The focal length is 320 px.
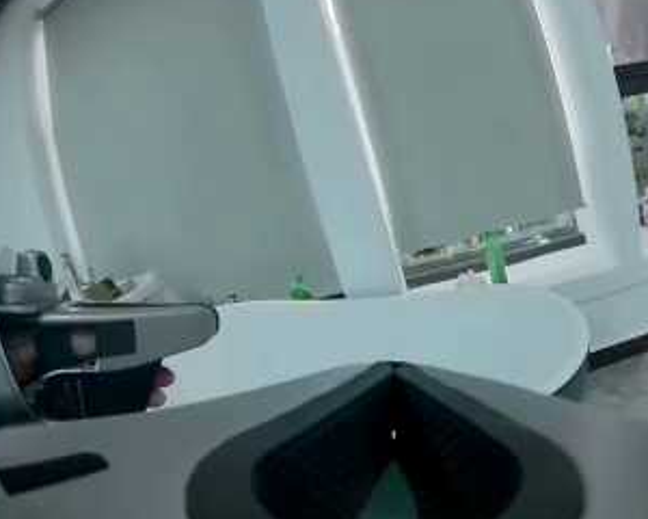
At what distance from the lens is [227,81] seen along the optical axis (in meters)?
1.23

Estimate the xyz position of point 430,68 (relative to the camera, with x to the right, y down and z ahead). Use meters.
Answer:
(0.368, -0.688, 1.002)

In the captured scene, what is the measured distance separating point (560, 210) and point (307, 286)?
1059 mm

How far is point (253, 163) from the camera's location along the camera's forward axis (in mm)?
1300

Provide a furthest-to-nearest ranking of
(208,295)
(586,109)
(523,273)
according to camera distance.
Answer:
1. (208,295)
2. (523,273)
3. (586,109)

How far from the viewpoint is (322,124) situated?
1.03 meters

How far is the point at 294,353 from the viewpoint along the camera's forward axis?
4.040 ft

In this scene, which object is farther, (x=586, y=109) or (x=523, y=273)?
(x=523, y=273)

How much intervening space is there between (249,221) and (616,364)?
159.6 centimetres

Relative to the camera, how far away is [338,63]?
3.225 ft

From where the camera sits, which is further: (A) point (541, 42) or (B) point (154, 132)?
(B) point (154, 132)

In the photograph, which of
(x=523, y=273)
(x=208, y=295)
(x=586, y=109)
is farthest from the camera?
(x=208, y=295)

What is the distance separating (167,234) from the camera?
1540 mm

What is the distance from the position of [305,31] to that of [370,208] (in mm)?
650

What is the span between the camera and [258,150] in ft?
4.20

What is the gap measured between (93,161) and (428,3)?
5.855 ft

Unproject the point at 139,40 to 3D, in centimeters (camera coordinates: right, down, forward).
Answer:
(-94.0, -100.0, 130.7)

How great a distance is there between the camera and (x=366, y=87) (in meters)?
1.09

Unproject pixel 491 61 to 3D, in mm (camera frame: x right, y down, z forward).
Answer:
(582, -705, 929)

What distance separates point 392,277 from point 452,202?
366mm

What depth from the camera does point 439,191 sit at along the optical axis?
44.70 inches

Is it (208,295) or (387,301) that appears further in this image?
(208,295)

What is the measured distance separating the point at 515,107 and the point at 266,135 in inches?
37.92
